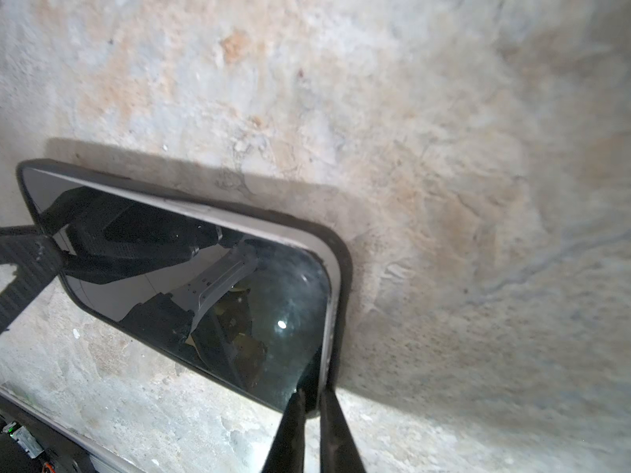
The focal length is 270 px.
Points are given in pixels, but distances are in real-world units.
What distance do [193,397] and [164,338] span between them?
4.7 cm

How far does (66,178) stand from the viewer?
4.03 inches

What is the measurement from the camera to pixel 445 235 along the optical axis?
70mm

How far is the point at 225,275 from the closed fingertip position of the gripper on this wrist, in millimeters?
52

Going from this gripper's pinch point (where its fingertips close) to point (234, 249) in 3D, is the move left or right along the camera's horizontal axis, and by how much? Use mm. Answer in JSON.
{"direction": "left", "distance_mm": 23}

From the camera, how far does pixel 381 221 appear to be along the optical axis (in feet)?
0.247

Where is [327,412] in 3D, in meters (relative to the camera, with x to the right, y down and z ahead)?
(0.003, 0.050, 0.077)

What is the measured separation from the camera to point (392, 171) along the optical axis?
7.1 centimetres

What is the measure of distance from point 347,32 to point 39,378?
1.176ft

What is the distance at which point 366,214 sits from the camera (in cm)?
7.6

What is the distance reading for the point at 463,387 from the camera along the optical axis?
3.16 inches

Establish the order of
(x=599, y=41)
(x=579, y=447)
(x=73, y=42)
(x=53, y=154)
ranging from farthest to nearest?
1. (x=53, y=154)
2. (x=73, y=42)
3. (x=579, y=447)
4. (x=599, y=41)

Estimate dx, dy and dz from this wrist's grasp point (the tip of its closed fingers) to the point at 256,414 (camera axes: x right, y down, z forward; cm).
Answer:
(-2.5, 2.4, 3.3)

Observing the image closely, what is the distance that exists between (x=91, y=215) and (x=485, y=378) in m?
0.151

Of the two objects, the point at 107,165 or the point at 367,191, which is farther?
the point at 107,165

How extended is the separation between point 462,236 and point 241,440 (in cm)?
14.5

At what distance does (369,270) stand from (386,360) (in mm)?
31

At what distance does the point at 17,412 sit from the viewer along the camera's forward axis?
0.908ft

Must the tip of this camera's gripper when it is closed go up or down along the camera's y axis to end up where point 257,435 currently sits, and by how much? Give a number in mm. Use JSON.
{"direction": "down", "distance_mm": 38}

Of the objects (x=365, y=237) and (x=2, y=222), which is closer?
(x=365, y=237)

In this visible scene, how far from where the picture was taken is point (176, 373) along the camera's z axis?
0.458ft

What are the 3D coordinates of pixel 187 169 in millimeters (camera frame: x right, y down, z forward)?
(-46, -22, 95)

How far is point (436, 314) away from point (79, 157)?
6.00 inches

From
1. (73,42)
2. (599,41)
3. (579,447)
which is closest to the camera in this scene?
(599,41)

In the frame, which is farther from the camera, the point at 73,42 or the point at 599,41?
the point at 73,42

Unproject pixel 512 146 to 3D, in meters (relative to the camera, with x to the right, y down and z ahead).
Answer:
(0.043, -0.018, 0.060)

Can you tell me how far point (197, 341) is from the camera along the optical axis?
107 millimetres
